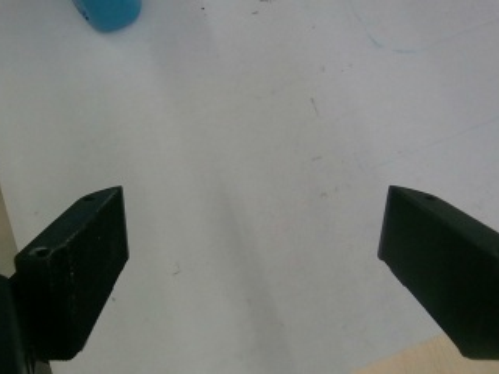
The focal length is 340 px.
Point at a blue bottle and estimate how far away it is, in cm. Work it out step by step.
Location: (109, 14)
Opposite edges: (83, 16), (136, 16)
Size in pixels = 136 - 83 = 53 px
Actual size ≈ 3.8 cm
Distance from the camera = focal length × actual size / size in pixels = 340 × 3.8 / 53 = 24.4 cm
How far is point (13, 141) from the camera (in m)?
0.25
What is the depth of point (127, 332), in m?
0.23
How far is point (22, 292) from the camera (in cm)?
6.7
